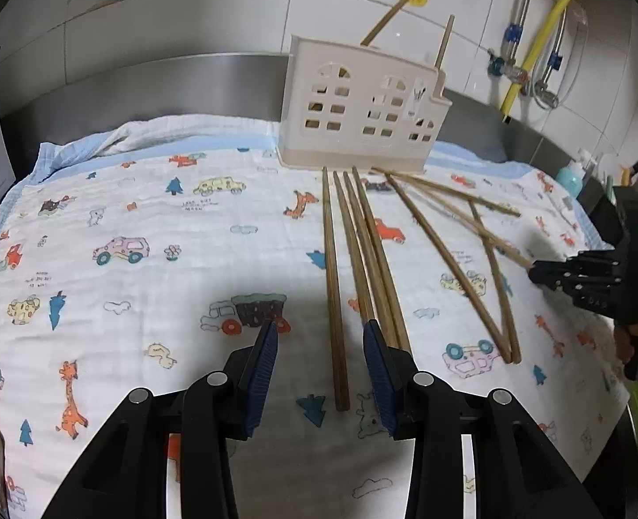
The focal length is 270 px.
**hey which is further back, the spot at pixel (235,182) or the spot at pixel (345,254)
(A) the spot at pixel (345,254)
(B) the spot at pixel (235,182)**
(B)

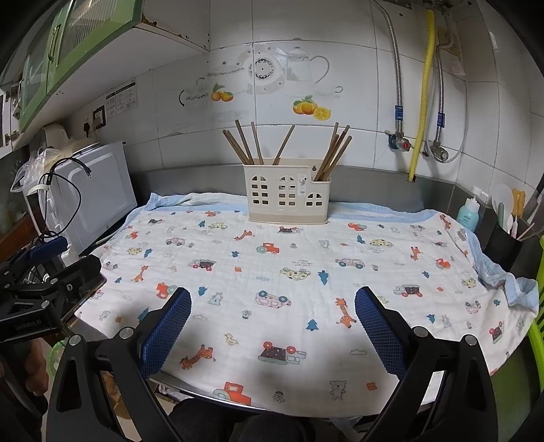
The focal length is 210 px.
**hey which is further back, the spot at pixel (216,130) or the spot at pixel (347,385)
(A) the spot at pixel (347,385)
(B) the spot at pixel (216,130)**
(B)

